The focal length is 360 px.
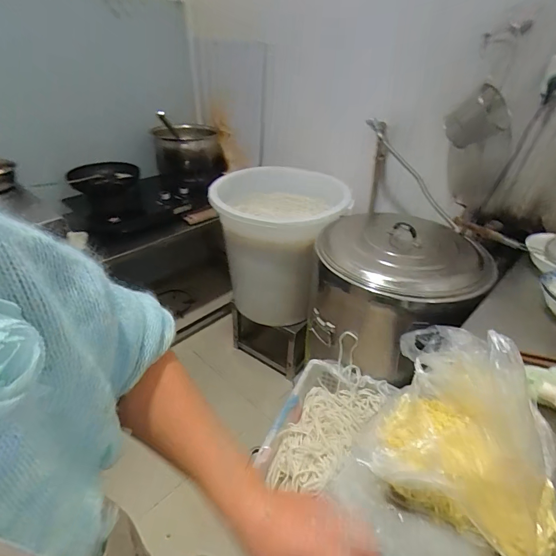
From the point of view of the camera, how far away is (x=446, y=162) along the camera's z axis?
3.512 feet

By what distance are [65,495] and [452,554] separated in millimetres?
464

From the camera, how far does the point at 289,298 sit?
141.5 cm

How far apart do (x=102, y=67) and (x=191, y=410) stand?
4.804 feet

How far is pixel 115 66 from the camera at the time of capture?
4.349 ft

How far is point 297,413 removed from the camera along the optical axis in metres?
1.010

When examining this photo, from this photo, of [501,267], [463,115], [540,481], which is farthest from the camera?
[501,267]

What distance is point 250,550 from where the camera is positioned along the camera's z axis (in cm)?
29.3

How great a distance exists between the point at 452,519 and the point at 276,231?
34.82 inches

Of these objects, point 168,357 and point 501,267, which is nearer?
point 168,357

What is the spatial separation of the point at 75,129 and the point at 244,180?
81.8 centimetres

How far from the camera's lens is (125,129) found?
5.078 ft

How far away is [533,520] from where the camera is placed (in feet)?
1.356

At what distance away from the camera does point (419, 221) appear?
1153 millimetres

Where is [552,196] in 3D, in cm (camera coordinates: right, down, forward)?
(76.4, -22.6, 100.4)

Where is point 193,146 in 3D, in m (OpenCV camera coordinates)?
(-0.374, -0.585, 1.600)

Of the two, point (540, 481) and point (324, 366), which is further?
point (324, 366)

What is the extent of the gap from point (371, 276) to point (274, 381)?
0.986 meters

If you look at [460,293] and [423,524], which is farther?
[460,293]

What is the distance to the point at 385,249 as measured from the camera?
3.351 ft

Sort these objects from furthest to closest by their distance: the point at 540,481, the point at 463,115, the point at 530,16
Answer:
the point at 463,115 → the point at 530,16 → the point at 540,481

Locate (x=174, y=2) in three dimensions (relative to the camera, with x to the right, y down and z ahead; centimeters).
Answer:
(-46.2, -122.6, 160.2)

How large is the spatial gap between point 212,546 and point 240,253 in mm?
951
